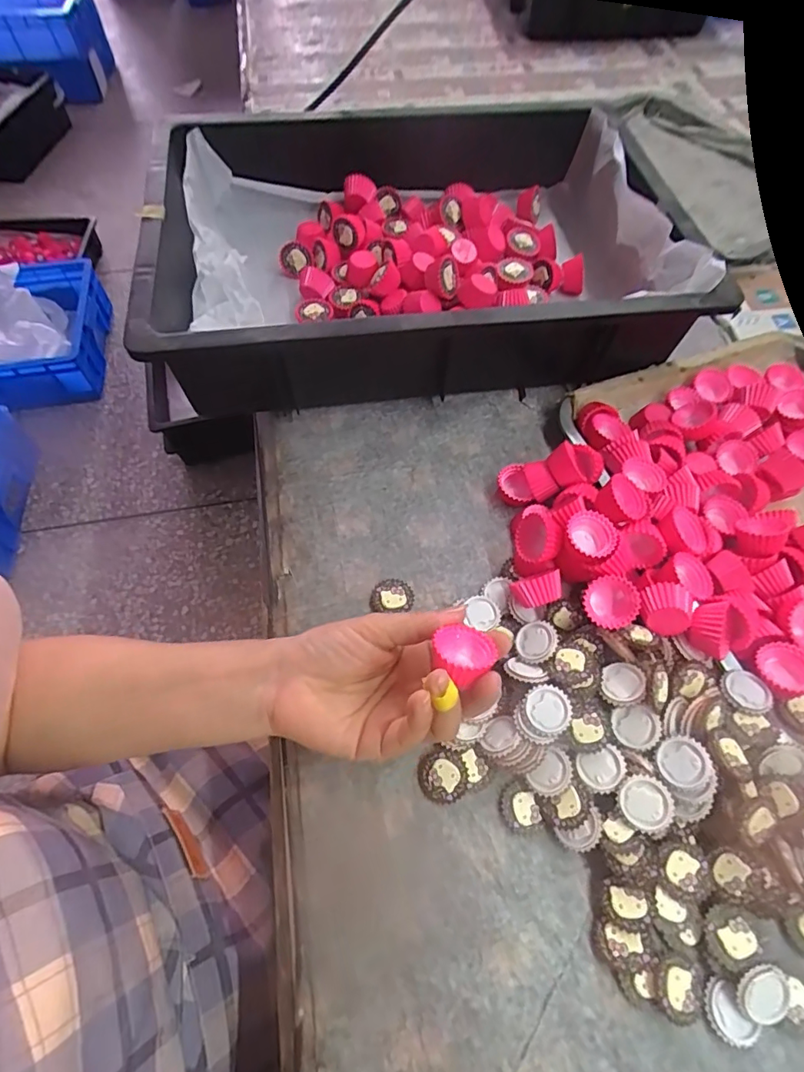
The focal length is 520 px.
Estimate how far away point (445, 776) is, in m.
0.30
